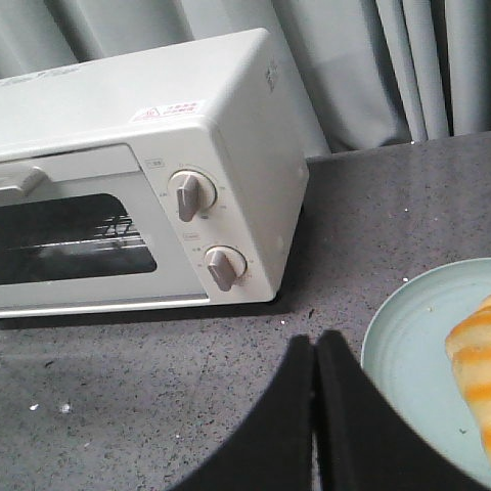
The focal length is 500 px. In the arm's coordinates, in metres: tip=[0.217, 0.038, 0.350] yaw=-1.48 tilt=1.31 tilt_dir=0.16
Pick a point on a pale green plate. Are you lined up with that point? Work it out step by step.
Pale green plate: pixel (417, 348)
Spot straight below the gripper: below the image
Gap right in the image ~ 0.024 m
Gap up in the image ~ 0.193 m
Image right, in the arm's axes = (cos(yaw), sin(yaw)) = (cos(-1.48), sin(-1.48)) = (0.091, -0.996)
Image up, in the arm's axes = (-sin(yaw), cos(yaw)) = (0.996, 0.091)
Move = gap right * image right + gap up * image up = 0.024 * (0.091, -0.996) + 0.193 * (0.996, 0.091) = (0.194, -0.006) m
Target = tip + move = (0.217, 0.038) + (0.194, -0.006) = (0.411, 0.032) m
Distance to move = sqrt(0.194**2 + (-0.006)**2) = 0.194 m
Lined up (within 0.02 m)? 0.194 >= 0.02, so no
